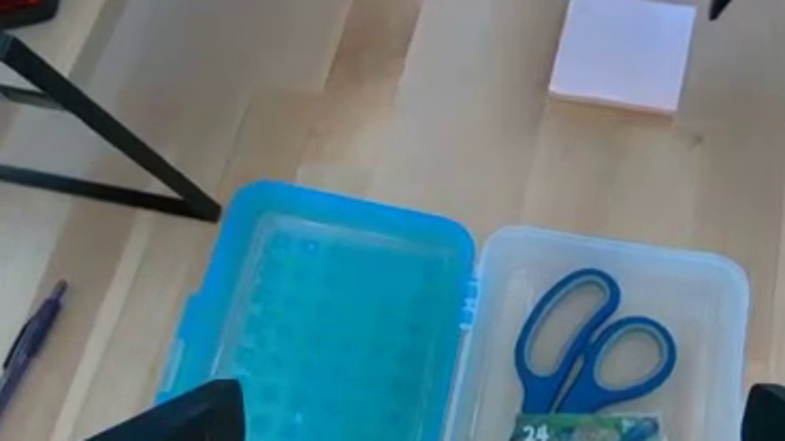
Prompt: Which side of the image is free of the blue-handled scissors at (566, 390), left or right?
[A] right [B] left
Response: [B]

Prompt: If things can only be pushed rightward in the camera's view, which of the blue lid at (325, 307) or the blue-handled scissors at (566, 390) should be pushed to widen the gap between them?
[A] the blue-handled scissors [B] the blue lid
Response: [A]

